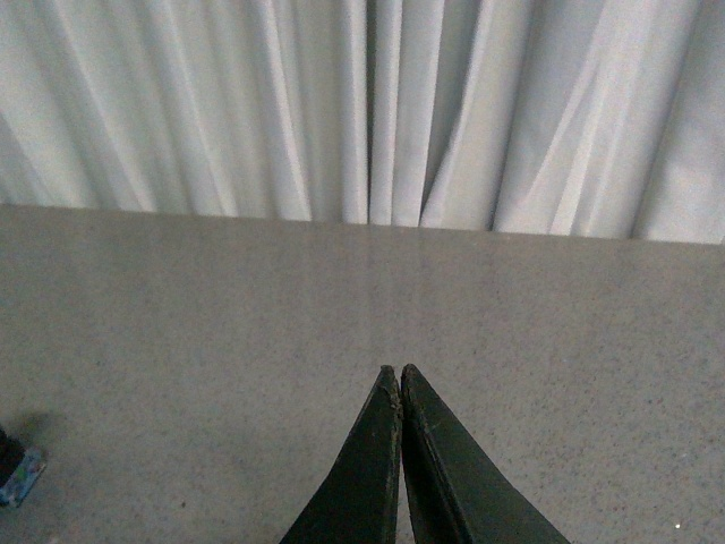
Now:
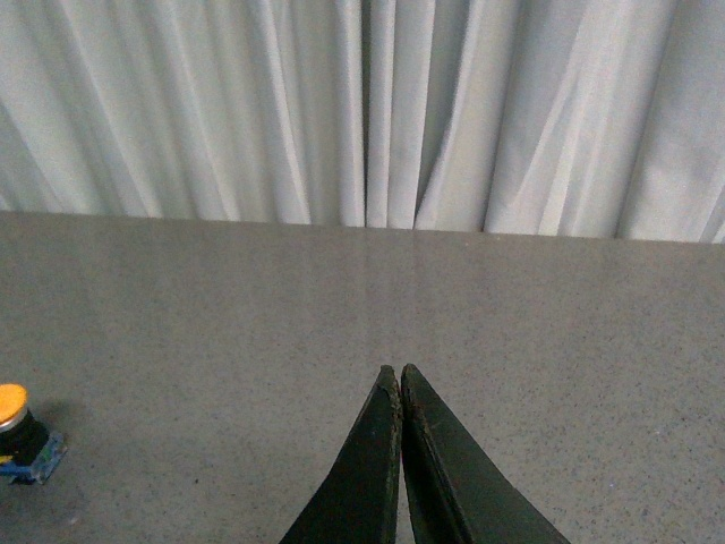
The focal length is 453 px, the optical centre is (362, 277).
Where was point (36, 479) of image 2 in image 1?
[10, 502]
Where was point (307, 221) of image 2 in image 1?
[308, 217]
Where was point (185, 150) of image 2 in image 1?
[180, 142]
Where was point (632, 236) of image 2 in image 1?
[650, 237]
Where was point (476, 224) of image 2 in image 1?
[484, 223]
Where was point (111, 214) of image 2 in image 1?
[104, 208]
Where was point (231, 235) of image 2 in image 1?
[228, 231]
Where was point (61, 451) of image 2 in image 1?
[39, 469]
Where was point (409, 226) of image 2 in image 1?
[414, 223]
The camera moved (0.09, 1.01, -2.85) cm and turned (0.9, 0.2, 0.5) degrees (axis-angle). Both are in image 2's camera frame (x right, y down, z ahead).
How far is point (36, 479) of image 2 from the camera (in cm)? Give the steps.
Same point in image 1: (10, 502)
Lens distortion: small
Without the rotation = (10, 502) rotated by (-0.9, -0.2, -0.5) degrees = (7, 515)
Disparity in y = 515 - 479 = 36 px
Pixels from centre = 515 - 277 = 238 px
Depth = (focal length * move down - pixels from centre * move ahead) / disparity = (453 * 1.01 - 238 * (-2.85)) / 36 = (457.53 - (-678.3)) / 36 = 1135.83 / 36 = 31.6 cm
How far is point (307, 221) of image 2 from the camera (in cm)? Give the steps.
Same point in image 1: (308, 217)
Lens distortion: small
Without the rotation = (308, 217) rotated by (-0.9, -0.2, -0.5) degrees = (306, 225)
Disparity in y = 225 - 221 = 4 px, too small to triangulate
Estimated depth ≈ 69.3 cm
